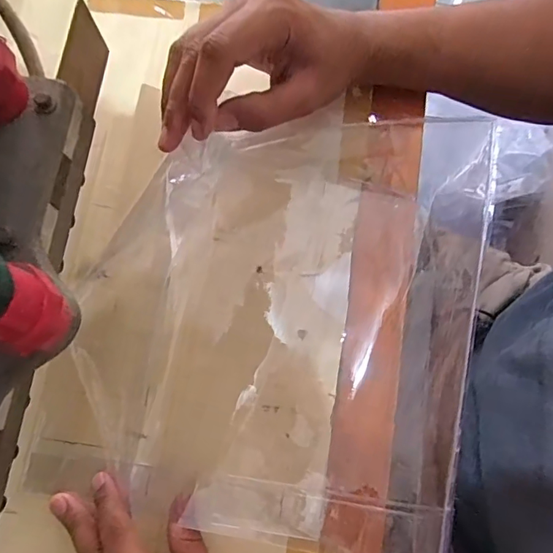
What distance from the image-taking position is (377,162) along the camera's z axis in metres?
0.378

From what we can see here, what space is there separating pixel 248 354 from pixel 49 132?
0.184 metres

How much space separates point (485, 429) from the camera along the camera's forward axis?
1.170ft

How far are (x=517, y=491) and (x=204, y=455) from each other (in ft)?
0.752

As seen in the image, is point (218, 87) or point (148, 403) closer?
point (218, 87)

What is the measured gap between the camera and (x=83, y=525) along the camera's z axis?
0.935ft

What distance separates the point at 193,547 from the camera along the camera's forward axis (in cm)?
28.0

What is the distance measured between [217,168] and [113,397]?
0.615 ft

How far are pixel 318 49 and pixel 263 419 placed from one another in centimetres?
24.8

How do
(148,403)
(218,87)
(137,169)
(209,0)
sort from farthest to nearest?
(209,0) → (137,169) → (148,403) → (218,87)

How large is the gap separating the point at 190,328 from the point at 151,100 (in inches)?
7.59

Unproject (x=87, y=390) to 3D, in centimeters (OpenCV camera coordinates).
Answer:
(-13.8, 8.6, 33.3)

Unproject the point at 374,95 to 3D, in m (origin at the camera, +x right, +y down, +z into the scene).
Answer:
(0.080, -0.142, 0.393)

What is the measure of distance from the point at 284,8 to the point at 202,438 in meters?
0.276

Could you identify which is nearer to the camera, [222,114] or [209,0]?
[222,114]

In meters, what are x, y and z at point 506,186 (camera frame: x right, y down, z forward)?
(0.488, -0.180, 0.989)

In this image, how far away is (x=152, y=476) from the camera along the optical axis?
30.7 centimetres

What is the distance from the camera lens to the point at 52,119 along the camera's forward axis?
26.6cm

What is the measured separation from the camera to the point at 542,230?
1.017 metres

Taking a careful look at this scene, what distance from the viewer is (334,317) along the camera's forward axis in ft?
1.119

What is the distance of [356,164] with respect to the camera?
0.378 meters

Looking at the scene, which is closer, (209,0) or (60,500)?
(60,500)

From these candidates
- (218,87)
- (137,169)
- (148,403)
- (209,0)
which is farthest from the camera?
(209,0)
